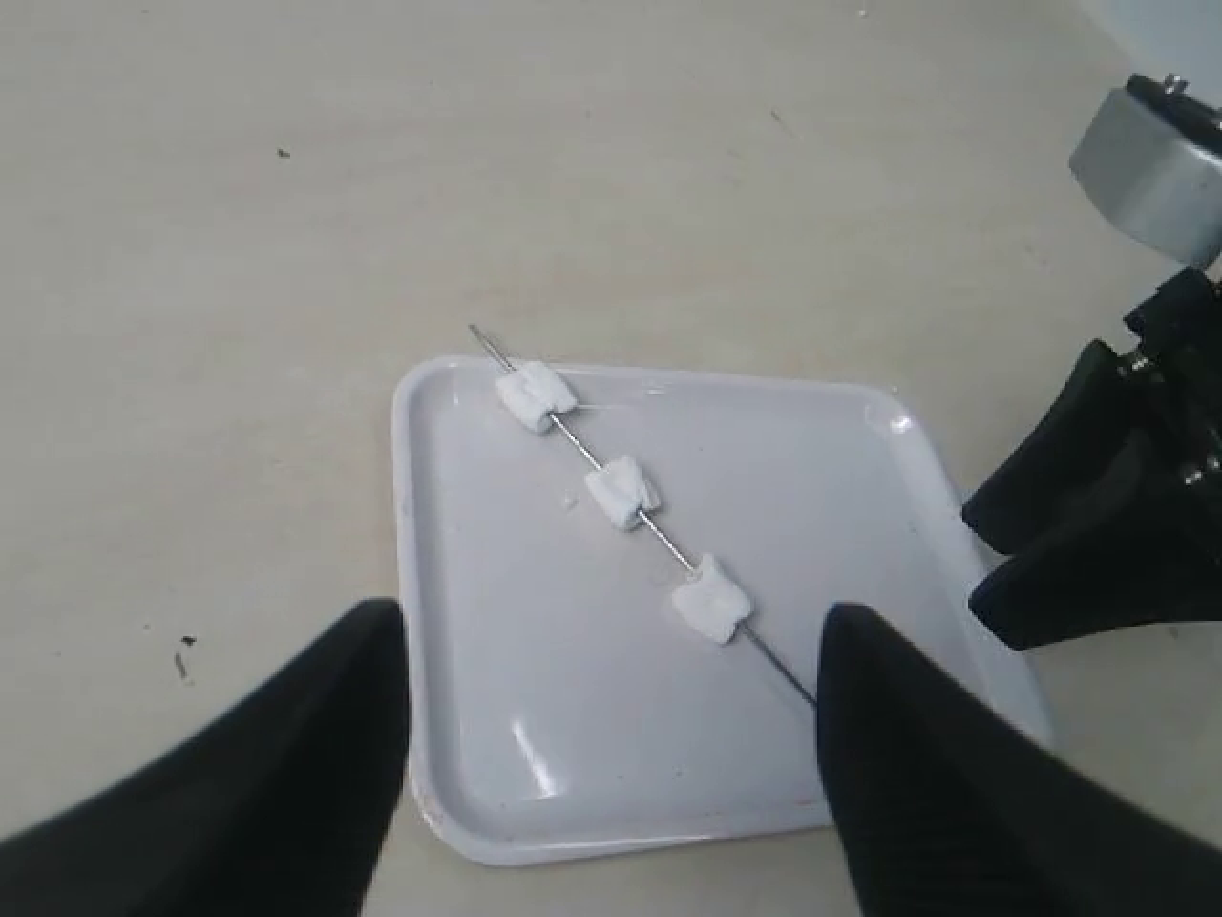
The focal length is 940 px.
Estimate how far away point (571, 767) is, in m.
0.319
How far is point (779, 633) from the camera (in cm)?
37.7
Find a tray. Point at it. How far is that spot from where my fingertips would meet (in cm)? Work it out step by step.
Where the fingertips would meet: at (621, 666), depth ≈ 12.0 cm
Tray: at (575, 767), depth ≈ 31.9 cm
Forward = object depth − fingertip depth = 31.9 − 12.0 = 19.9 cm
Right of the fingertips ≈ -1.3 cm
Down from the fingertips ≈ 8.7 cm
Total distance = √(forward² + right² + down²) = √(19.9² + (-1.3)² + 8.7²) = 21.8 cm
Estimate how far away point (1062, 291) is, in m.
0.596
